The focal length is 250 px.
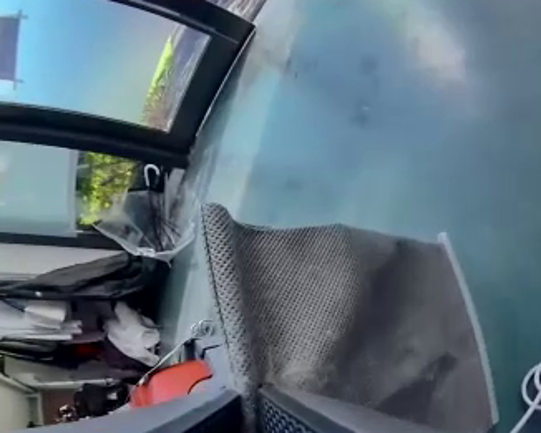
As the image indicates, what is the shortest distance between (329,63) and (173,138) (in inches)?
38.52

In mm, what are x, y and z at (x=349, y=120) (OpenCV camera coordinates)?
(195, -242, 612)

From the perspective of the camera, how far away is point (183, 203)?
1423 mm

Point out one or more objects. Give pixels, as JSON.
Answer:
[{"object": "bag", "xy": [352, 312]}]

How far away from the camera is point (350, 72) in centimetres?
62.4

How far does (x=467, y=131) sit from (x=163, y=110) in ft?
4.270

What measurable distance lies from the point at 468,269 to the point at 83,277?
5.726 feet

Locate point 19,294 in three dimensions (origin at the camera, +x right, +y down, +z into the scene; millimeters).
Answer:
(-1483, 396, 1025)

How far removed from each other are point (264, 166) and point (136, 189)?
98.9 cm

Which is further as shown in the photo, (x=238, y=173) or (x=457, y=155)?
(x=238, y=173)

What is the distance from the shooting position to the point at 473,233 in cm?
36.9

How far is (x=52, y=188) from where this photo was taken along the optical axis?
126.1cm

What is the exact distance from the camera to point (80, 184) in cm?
147.6

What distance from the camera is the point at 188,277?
124.1 centimetres

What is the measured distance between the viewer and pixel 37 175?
1.153 meters

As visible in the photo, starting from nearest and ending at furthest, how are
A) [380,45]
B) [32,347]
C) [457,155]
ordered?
[457,155], [380,45], [32,347]

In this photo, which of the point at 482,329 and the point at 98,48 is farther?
the point at 98,48

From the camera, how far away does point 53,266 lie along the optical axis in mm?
1355
